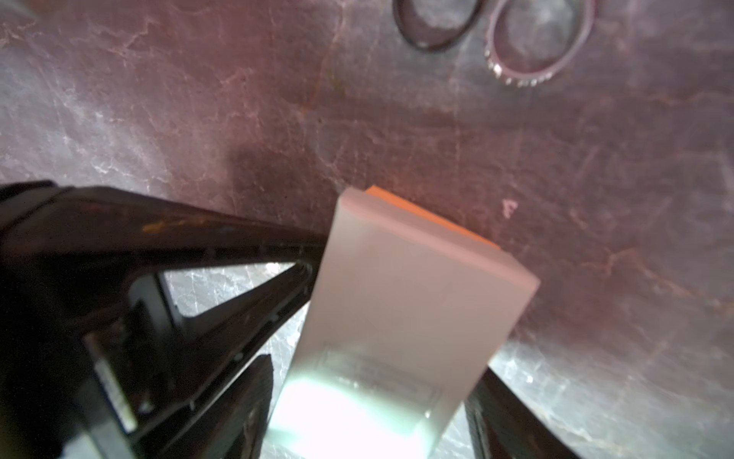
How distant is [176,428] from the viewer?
0.07 meters

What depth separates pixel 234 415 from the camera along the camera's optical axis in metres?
0.07

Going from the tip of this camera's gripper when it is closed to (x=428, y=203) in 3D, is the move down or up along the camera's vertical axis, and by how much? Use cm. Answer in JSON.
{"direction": "up", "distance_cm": 5.7}

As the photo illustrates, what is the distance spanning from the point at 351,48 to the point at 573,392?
0.455 ft

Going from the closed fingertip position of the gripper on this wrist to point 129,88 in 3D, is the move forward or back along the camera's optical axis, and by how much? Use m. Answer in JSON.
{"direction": "forward", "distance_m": 0.025}

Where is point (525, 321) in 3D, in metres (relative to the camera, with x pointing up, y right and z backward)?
(-0.033, 0.059, -0.093)

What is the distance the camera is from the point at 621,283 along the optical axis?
7.9cm

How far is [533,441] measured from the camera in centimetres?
6.2

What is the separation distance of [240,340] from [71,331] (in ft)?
0.13

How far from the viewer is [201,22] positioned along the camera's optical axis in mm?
97

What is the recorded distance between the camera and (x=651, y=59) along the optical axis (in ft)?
0.20

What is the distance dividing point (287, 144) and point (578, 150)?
9.5 cm

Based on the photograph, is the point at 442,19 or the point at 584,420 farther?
the point at 584,420

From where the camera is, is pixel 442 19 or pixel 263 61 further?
pixel 263 61

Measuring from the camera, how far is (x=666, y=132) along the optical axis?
65mm

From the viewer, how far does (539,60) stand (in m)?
0.07

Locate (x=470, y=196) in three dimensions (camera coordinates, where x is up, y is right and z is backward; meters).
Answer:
(0.009, 0.036, -0.085)

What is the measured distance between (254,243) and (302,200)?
0.112 feet

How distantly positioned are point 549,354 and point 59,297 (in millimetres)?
139

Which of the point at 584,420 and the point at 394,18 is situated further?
the point at 584,420

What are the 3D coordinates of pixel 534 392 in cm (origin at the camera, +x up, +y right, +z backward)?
(-6.2, 6.8, -10.2)

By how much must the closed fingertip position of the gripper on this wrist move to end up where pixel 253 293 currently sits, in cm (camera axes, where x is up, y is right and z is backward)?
(2.6, -4.3, -0.6)

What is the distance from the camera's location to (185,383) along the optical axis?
7.5 centimetres

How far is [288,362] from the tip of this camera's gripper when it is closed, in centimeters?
7.3

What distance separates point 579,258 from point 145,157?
0.19m
